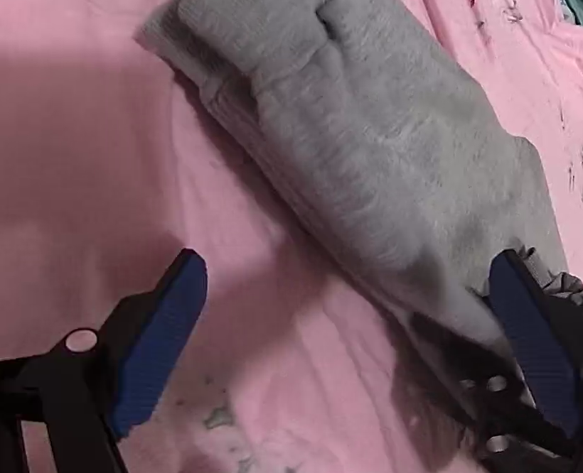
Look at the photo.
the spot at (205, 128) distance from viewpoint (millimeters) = 157
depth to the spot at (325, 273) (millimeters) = 184
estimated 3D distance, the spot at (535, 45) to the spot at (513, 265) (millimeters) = 465
